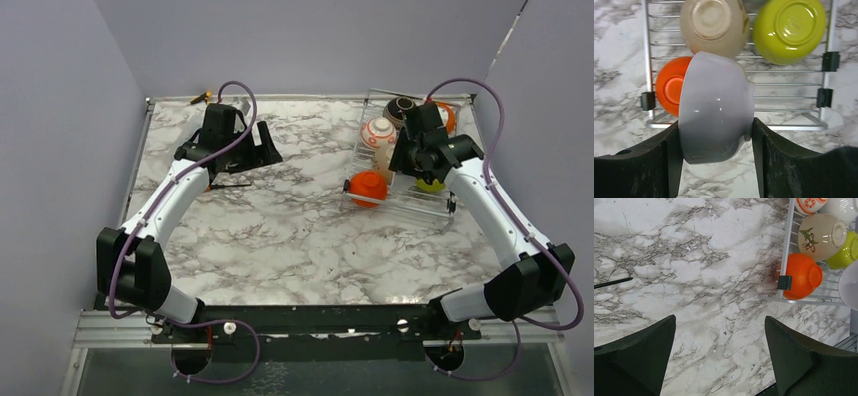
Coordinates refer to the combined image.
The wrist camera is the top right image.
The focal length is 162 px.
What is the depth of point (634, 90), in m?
0.350
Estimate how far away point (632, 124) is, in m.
0.365
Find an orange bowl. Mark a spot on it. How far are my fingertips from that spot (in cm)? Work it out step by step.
Where the fingertips would meet: at (721, 121), depth ~ 14.9 cm
Orange bowl: at (668, 90), depth ~ 24.4 cm
Ahead = object depth - fingertip depth = 24.4 - 14.9 = 9.5 cm
Right of the fingertips ~ -8.3 cm
Down from the fingertips ~ -3.3 cm
Distance = sqrt(ahead**2 + right**2 + down**2) = sqrt(9.5**2 + (-8.3)**2 + (-3.3)**2) = 13.0 cm
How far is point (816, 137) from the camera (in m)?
0.348
